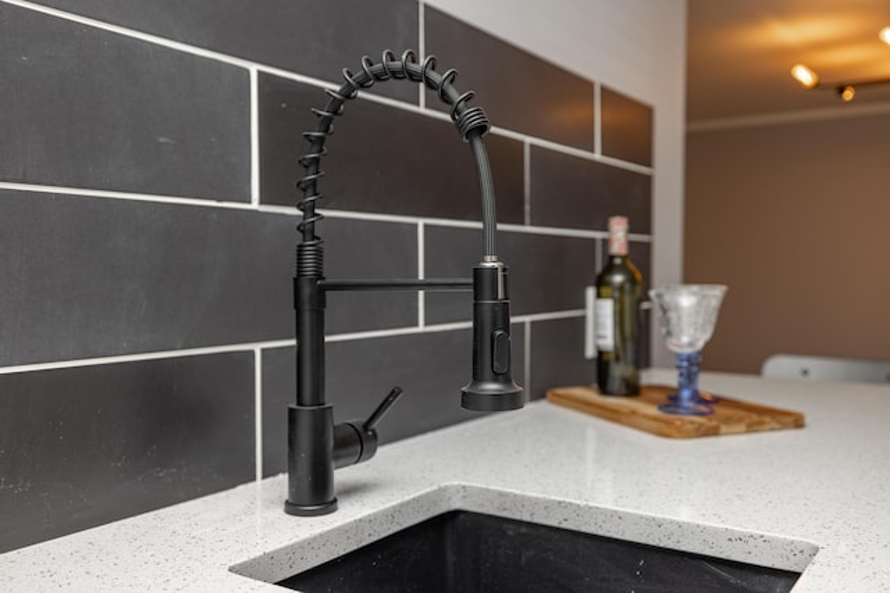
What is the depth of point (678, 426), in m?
1.148
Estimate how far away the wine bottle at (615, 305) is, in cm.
133.0
